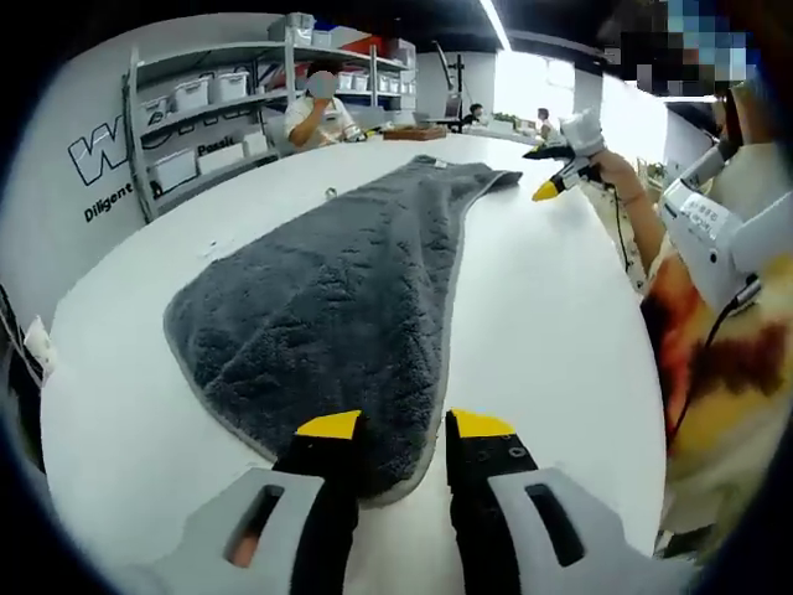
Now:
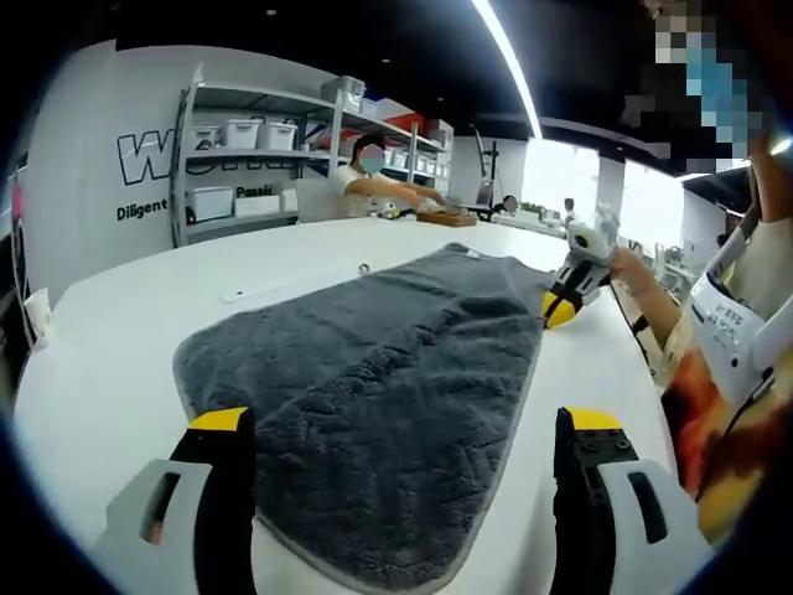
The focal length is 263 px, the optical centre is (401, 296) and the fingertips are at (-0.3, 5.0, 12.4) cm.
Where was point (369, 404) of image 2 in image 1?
[333, 312]
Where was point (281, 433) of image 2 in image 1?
[253, 356]
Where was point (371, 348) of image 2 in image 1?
[335, 261]
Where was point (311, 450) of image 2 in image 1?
[282, 367]
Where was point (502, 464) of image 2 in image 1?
[445, 354]
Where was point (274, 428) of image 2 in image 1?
[246, 353]
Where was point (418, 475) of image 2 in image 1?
[378, 375]
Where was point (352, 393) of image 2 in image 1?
[316, 300]
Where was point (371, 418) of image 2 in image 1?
[335, 326]
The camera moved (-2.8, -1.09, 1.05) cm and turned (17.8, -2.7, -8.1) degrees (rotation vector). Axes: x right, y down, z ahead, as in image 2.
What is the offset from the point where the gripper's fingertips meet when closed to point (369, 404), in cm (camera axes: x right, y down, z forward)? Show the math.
In image 1: (333, 312)
Lens distortion: small
Corrected for the turn = (333, 312) rotated by (-17.8, 2.7, 8.1) degrees = (335, 388)
Shift in x = 335 - 369 = -34 px
Pixels from centre = 335 - 401 = -66 px
Depth = (focal length * move right - pixels from centre * move ahead) / shift = (263 * (-2.8) - (-66) * 1.05) / (-34) = (-736.4 - (-69.3)) / (-34) = -667.1 / (-34) = 19.6 cm
Right of the camera ~ -2.5 cm
Down from the camera ~ 8.6 cm
Offset = (right, down, depth) - fingertips = (-2.5, 8.6, 19.6) - (-0.3, 5.0, 12.4) = (-2.2, 3.6, 7.2) cm
Between the fingers? no
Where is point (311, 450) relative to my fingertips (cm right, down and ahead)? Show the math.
In image 1: (282, 367)
Lens distortion: large, but it mostly cancels out here
Corrected for the turn = (282, 367) rotated by (-17.8, 2.7, 8.1) degrees = (266, 443)
Shift in x = 266 - 311 = -45 px
Pixels from centre = 266 - 401 = -135 px
Depth = (focal length * move right - pixels from centre * move ahead) / shift = (263 * (-2.8) - (-135) * 1.05) / (-45) = (-736.4 - (-141.75)) / (-45) = -594.65 / (-45) = 13.2 cm
Right of the camera ~ -5.4 cm
Down from the camera ~ 9.3 cm
Offset = (right, down, depth) - fingertips = (-5.4, 9.3, 13.2) - (-0.3, 5.0, 12.4) = (-5.1, 4.3, 0.8) cm
Between the fingers? no
